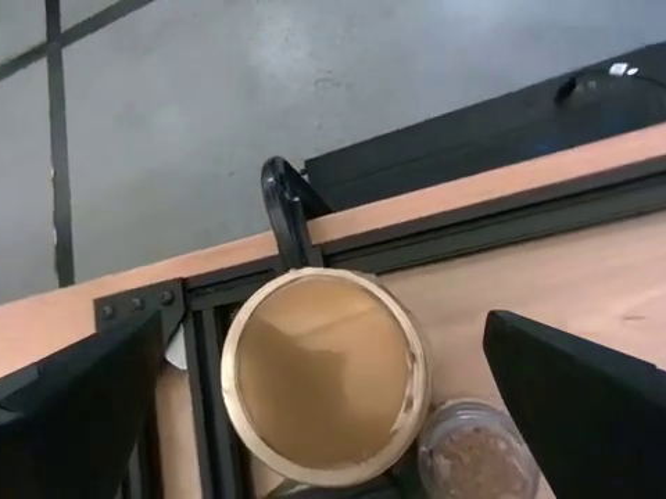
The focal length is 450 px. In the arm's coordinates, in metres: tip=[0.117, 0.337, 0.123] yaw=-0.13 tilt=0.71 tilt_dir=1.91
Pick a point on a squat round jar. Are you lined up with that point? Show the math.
Squat round jar: pixel (479, 448)
Spot straight below the gripper: (336, 339)
Gap right in the image: about 0.037 m
Gap up in the image: about -0.036 m
Image right, in the arm's axes = (cos(yaw), sin(yaw)) = (cos(-0.13), sin(-0.13)) = (0.992, -0.130)
Image up, in the arm's axes = (-sin(yaw), cos(yaw)) = (0.130, 0.992)
Move = gap right * image right + gap up * image up = 0.037 * (0.992, -0.130) + (-0.036) * (0.130, 0.992) = (0.032, -0.041) m
New position = tip + move = (0.117, 0.337) + (0.032, -0.041) = (0.149, 0.296) m
Distance to move = sqrt(0.032^2 + (-0.041)^2) = 0.052 m
Lined up (within 0.02 m)? 0.052 >= 0.02, so no
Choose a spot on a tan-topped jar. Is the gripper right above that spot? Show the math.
Tan-topped jar: pixel (325, 374)
Spot straight below the gripper: (336, 339)
Gap right in the image: about -0.004 m
Gap up in the image: about -0.011 m
Image right, in the arm's axes = (cos(yaw), sin(yaw)) = (cos(-0.13), sin(-0.13)) = (0.992, -0.130)
Image up, in the arm's axes = (-sin(yaw), cos(yaw)) = (0.130, 0.992)
Move = gap right * image right + gap up * image up = -0.004 * (0.992, -0.130) + (-0.011) * (0.130, 0.992) = (-0.005, -0.010) m
New position = tip + move = (0.117, 0.337) + (-0.005, -0.010) = (0.112, 0.327) m
Distance to move = sqrt((-0.005)^2 + (-0.010)^2) = 0.011 m
Lined up (within 0.02 m)? 0.011 < 0.02, so yes
